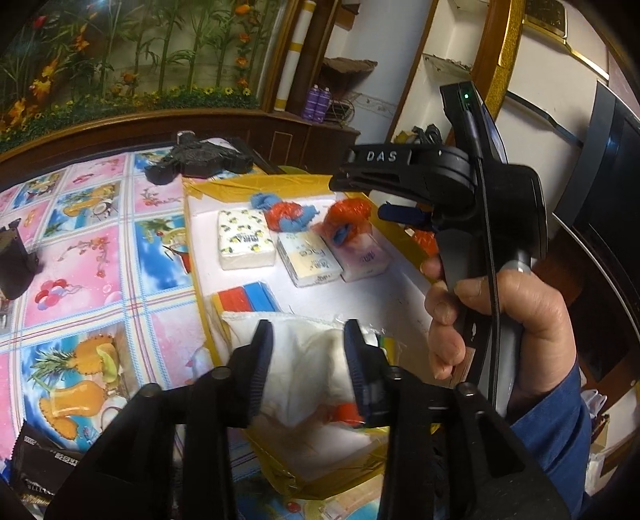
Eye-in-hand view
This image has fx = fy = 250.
| measured depth of the white cloth at (304, 360) (millimeters) | 138 |
| camera depth of the spot at (402, 268) (millimeters) | 282 |
| the spot at (226, 410) camera depth (millimeters) | 65 |
